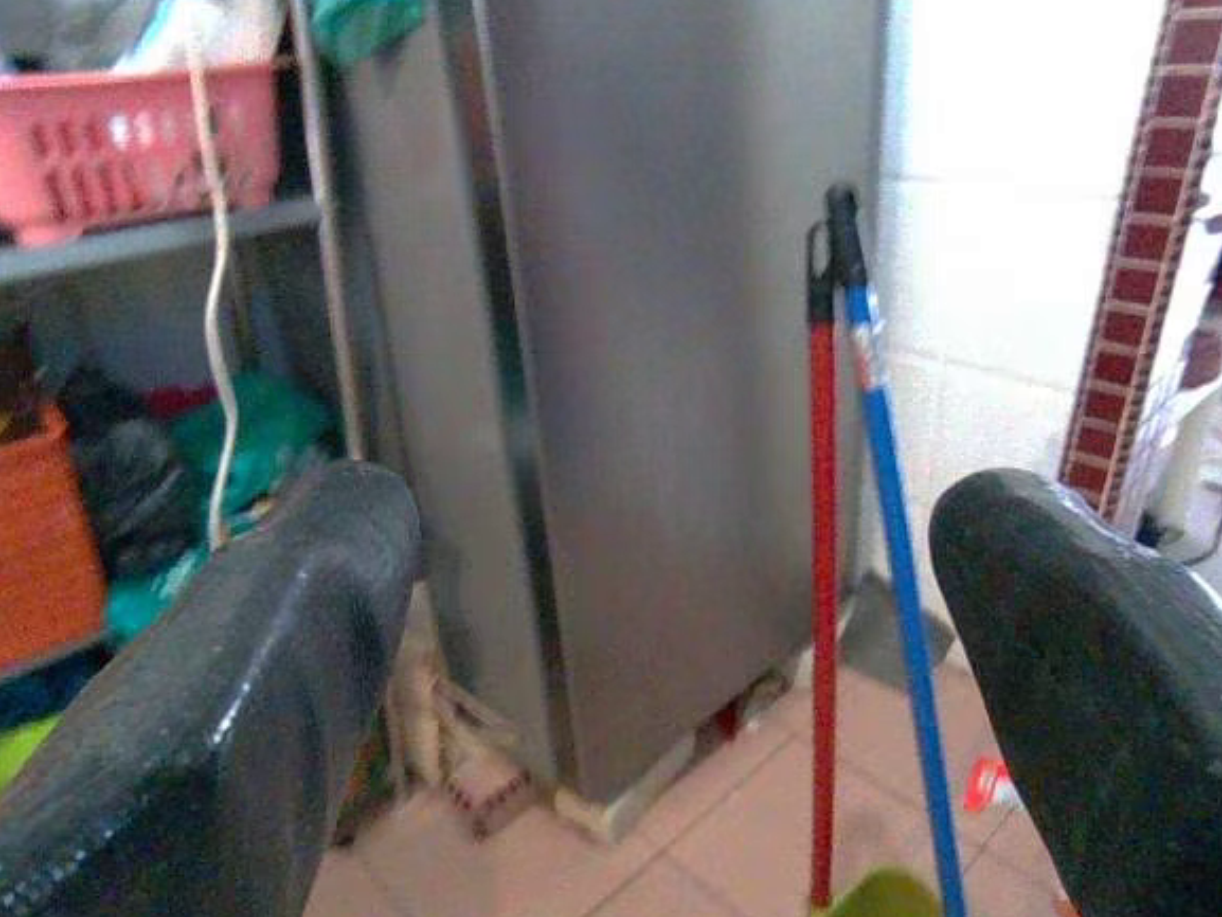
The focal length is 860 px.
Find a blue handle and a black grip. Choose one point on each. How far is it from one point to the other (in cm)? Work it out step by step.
Blue handle: pixel (865, 325), depth ≈ 64.7 cm
Black grip: pixel (841, 202), depth ≈ 62.2 cm
Difference across the image ≈ 8.8 cm
Depth difference = 64.7 − 62.2 = 2.5 cm
Distance = √(difference across the image² + depth difference²) = √(8.8² + 2.5²) = 9.1 cm
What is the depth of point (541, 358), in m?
0.83
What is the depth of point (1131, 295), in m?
1.01
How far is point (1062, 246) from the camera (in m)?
1.06
